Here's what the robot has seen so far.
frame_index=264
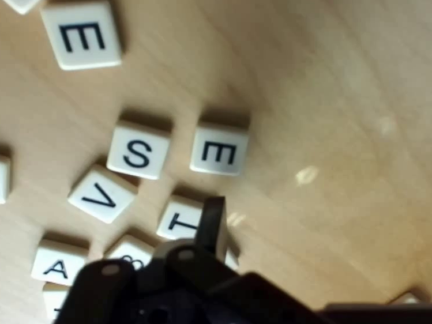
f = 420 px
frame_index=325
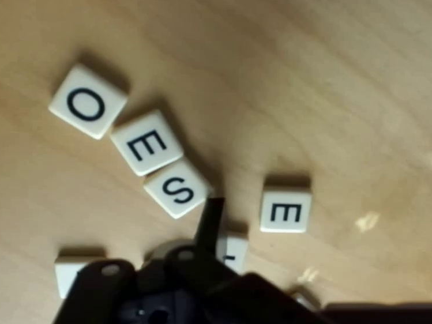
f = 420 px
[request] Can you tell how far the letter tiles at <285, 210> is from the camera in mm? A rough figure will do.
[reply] 160 mm
